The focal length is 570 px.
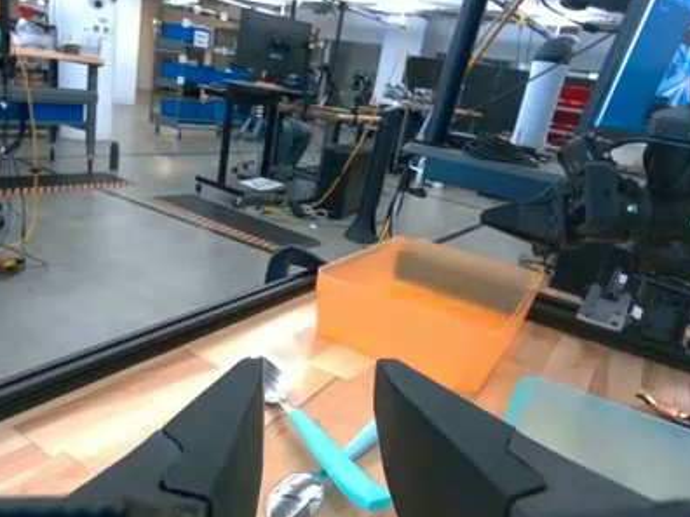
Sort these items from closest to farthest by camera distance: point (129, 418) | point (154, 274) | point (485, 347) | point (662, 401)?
point (129, 418) < point (485, 347) < point (662, 401) < point (154, 274)

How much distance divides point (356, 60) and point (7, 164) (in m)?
3.309

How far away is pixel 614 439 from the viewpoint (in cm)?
40.8

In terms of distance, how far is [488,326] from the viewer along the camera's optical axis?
0.695 m

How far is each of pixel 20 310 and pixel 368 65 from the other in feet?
13.769

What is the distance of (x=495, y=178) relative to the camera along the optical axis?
45.41 inches

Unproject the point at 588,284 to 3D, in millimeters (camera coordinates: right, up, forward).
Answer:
(370, -42, 923)

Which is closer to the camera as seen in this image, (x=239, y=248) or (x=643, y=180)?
(x=643, y=180)

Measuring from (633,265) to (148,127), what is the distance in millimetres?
6132

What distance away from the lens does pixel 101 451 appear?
1.131 feet

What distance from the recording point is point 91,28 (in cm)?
534.0

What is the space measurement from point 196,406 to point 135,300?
110.55 inches

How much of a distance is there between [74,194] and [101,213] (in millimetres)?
516

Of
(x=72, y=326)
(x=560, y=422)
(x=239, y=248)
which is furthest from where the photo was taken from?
(x=239, y=248)

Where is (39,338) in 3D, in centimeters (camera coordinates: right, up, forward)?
(-125.0, -32.6, 214.8)

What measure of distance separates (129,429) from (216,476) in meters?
0.353

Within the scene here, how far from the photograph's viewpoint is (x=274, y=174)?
531.7 cm

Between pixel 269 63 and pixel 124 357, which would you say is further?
pixel 269 63

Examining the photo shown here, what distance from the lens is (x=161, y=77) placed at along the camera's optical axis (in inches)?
231.39

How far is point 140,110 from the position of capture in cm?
604.4

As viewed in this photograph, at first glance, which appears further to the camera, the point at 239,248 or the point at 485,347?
the point at 239,248

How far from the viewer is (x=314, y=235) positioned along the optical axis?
14.377 ft

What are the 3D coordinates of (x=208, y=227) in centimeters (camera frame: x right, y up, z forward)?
(-101.8, 23.1, 410.0)
